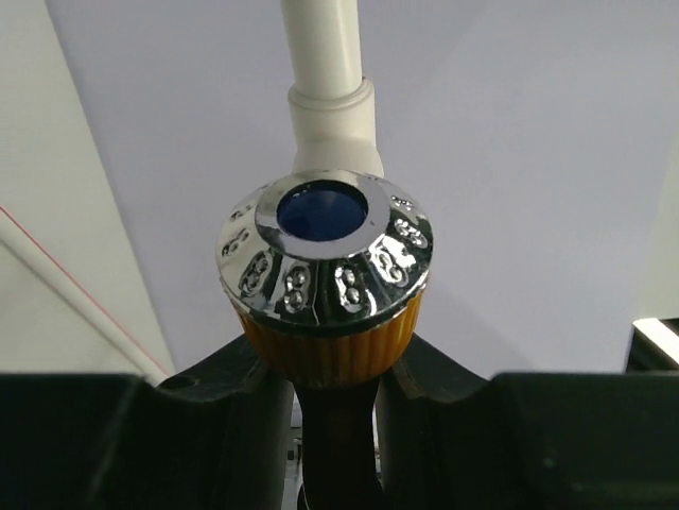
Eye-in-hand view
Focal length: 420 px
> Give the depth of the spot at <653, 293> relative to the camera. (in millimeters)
803 mm
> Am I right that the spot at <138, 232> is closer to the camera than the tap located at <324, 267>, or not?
no
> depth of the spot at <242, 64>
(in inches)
23.6 in
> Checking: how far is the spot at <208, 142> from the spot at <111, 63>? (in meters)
0.168 m
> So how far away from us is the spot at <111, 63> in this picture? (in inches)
23.3 in
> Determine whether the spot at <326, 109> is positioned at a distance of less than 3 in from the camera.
no
